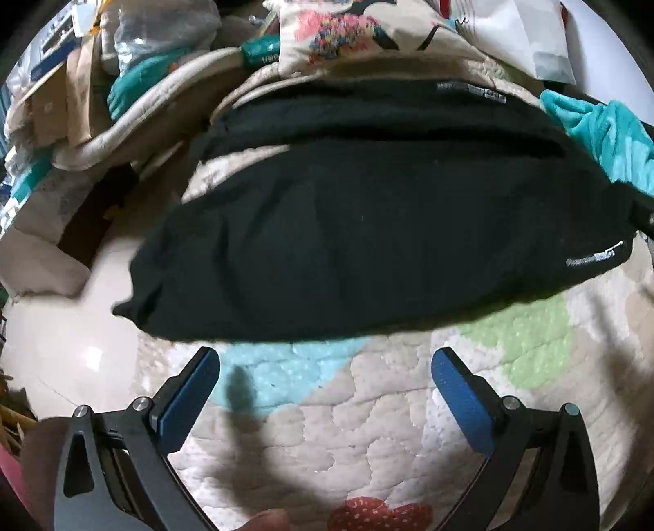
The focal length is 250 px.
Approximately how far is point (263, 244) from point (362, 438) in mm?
118

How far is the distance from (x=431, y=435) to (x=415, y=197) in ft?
0.47

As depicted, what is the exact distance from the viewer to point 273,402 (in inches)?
4.14

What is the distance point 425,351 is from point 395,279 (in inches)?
1.60

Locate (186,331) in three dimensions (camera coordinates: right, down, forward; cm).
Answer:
(-8.3, 3.3, 13.0)

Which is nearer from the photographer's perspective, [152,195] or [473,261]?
[473,261]

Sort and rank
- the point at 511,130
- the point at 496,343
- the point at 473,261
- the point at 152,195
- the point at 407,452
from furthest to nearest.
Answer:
the point at 152,195 → the point at 511,130 → the point at 473,261 → the point at 496,343 → the point at 407,452

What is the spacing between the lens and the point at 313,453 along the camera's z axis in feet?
0.29

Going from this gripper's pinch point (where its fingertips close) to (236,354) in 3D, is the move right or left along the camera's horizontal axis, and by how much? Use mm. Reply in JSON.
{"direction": "left", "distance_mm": 46}

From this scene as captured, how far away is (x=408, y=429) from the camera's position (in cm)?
9.1

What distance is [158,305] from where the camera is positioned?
14.1 centimetres

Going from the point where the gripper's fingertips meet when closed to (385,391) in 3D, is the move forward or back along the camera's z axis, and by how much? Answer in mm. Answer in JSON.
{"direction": "back", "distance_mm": 28}

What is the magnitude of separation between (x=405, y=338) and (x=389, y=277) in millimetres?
33

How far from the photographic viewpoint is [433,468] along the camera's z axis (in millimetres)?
77

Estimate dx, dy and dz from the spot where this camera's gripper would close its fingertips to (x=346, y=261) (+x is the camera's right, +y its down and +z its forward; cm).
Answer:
(1.1, -4.2, 0.5)

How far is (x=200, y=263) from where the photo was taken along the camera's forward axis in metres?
0.15

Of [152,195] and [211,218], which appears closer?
[211,218]

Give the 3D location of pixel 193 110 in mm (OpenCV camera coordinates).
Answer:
(-282, -349, 393)

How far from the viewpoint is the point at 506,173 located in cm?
16.7

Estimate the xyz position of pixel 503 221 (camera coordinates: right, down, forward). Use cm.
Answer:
(12.4, -3.7, 14.1)

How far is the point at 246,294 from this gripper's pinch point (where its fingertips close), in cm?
5.0

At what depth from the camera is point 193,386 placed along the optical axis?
82 mm

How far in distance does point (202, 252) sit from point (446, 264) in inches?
5.96

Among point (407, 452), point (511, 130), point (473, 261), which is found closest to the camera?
point (407, 452)

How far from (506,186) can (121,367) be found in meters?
0.82

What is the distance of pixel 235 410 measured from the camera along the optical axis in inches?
4.11
